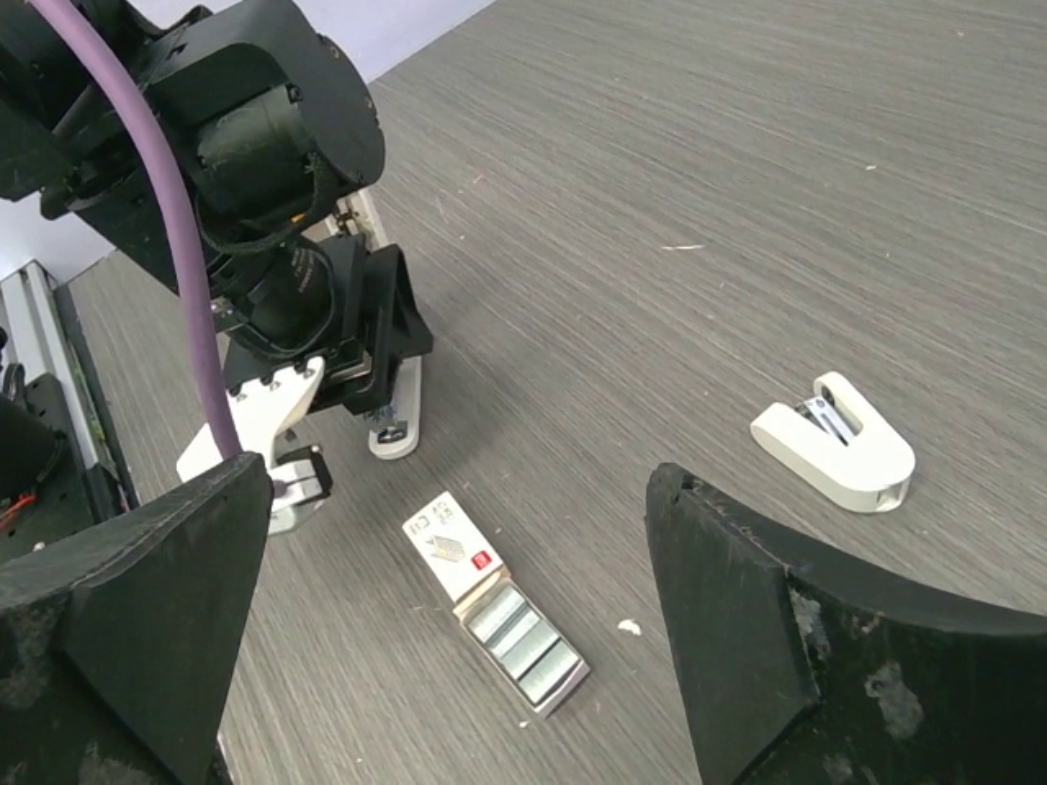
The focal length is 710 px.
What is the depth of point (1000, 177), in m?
0.396
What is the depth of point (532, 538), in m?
0.356
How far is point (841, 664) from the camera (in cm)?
7.2
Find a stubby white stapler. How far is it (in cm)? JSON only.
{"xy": [828, 437], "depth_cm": 31.2}
